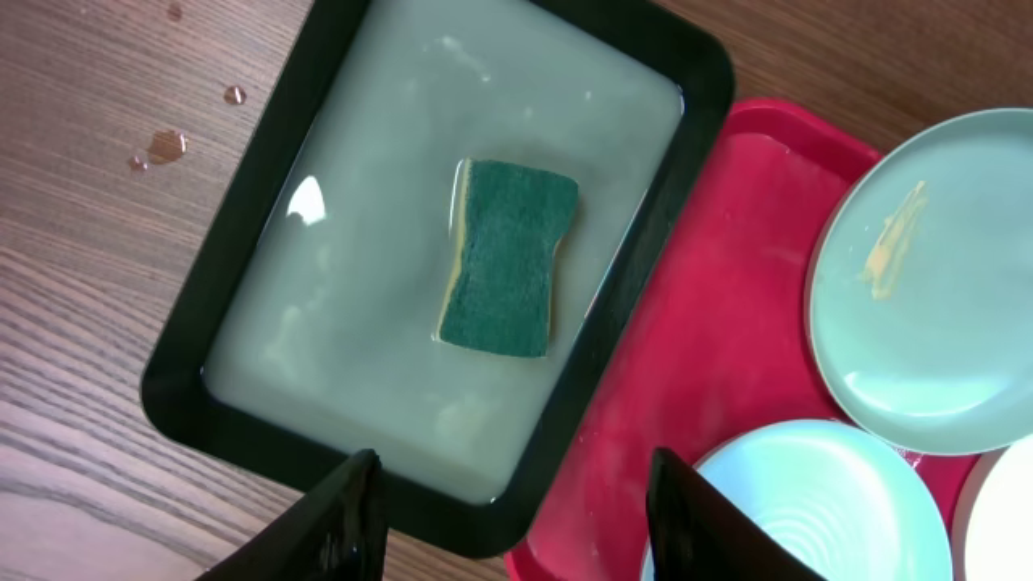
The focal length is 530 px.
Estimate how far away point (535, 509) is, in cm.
25.7
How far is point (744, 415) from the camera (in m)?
0.298
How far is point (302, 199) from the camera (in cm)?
26.3
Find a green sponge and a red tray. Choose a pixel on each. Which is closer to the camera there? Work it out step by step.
Green sponge: at (514, 199), depth ≈ 24.7 cm
Red tray: at (712, 373), depth ≈ 29.4 cm
Comparison: 24.7 < 29.4
Closer: green sponge
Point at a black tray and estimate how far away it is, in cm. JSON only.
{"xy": [475, 531], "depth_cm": 26.5}
